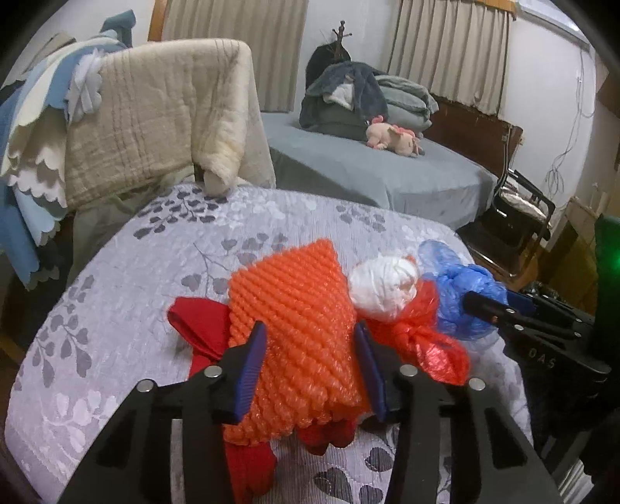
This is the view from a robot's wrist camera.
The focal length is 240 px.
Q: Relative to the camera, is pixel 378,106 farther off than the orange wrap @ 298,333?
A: Yes.
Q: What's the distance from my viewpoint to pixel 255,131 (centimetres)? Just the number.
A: 46.4
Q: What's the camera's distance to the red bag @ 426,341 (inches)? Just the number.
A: 4.6
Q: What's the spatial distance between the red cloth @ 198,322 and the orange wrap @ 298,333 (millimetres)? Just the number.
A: 76
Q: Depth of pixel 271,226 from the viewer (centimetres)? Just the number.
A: 33.1
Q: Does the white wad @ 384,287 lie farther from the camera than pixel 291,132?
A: No.
